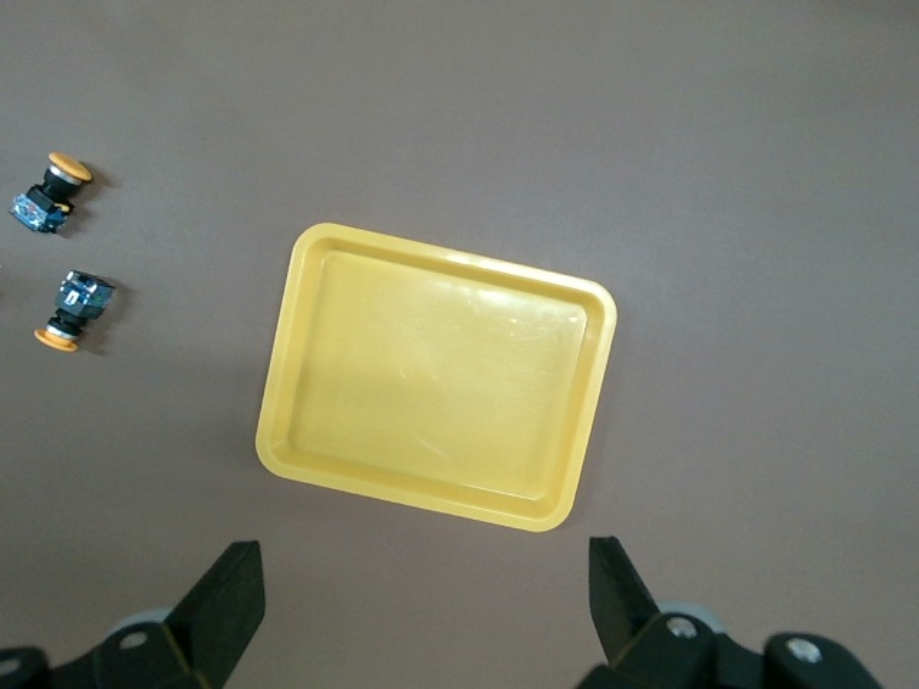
[request] What distance along the pointing axis separates the jaws from the yellow tray @ 431,373? Say it as you would aloud.
[reply] Four hundred twenty-two millimetres
[request] Within 50 millimetres, is the end effector aimed at the yellow tray @ 431,373? Return a boolean.
[reply] True
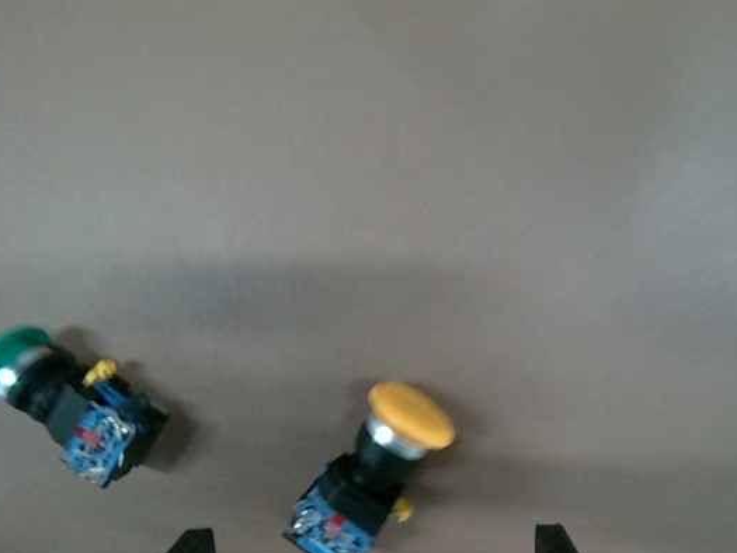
[request] What distance along the pointing axis separates the jaws from the yellow-capped button @ 367,469? Say it as you would aloud.
[reply] Fifty-six millimetres
